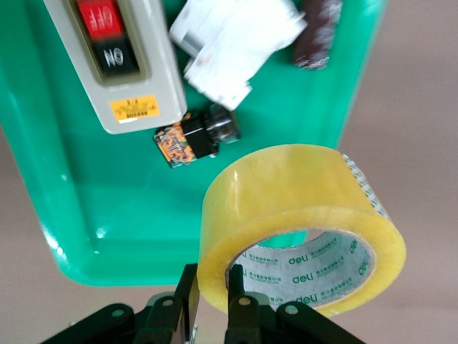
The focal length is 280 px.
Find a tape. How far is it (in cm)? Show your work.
Position in the image: (280, 190)
Endpoints: (201, 225), (399, 233)
Apparent size = sqrt((399 - 201)^2 + (233 - 225)^2) = 198 px
Physical size ≈ 9.2 cm
Distance from the camera = focal length * physical size / apparent size = 280 * 9.2 / 198 = 13.0 cm
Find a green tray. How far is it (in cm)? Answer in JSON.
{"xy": [118, 213], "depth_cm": 29.6}
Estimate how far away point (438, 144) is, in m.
0.287
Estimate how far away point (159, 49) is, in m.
0.166
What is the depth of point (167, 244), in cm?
32.9
